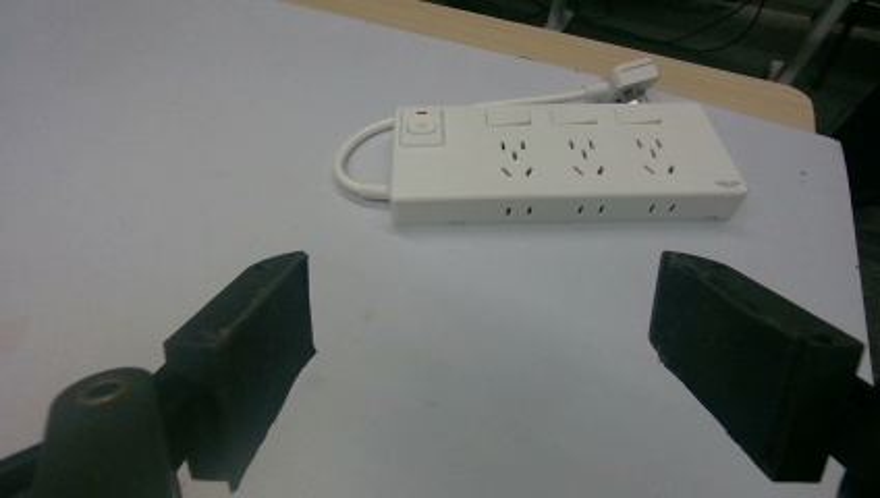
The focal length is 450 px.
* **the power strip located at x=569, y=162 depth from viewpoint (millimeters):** 276
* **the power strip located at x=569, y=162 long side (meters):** 0.209
